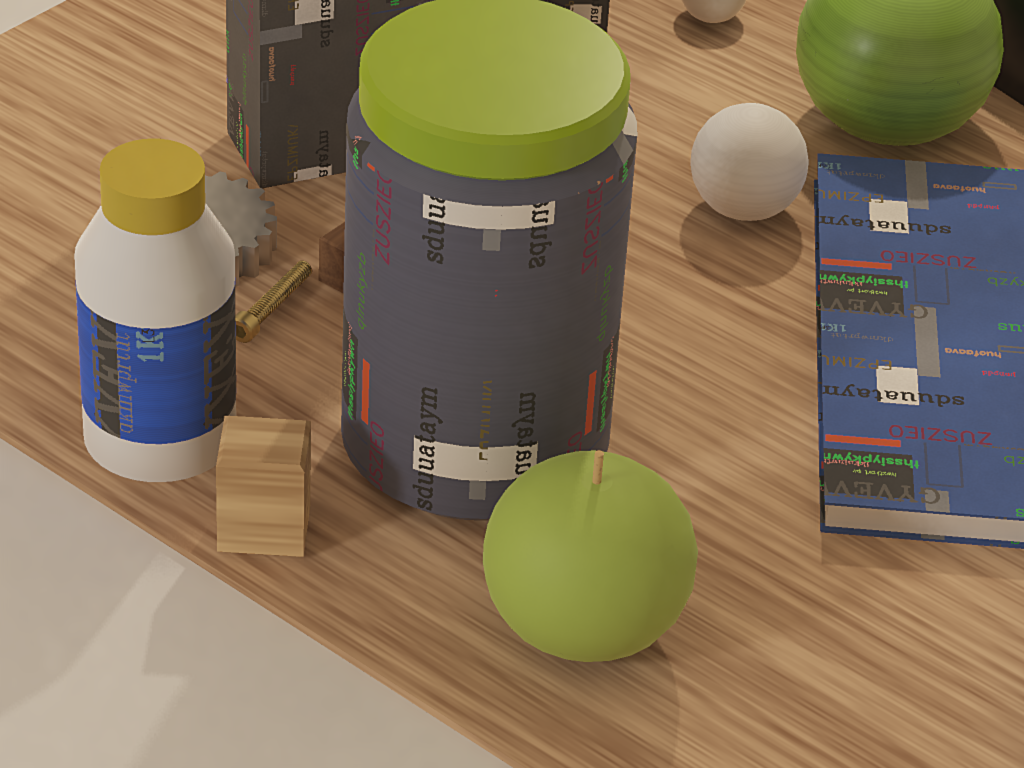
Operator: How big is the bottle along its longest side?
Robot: 10.6 cm
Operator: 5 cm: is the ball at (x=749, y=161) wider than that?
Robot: nope
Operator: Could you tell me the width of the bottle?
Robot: 4.6 cm
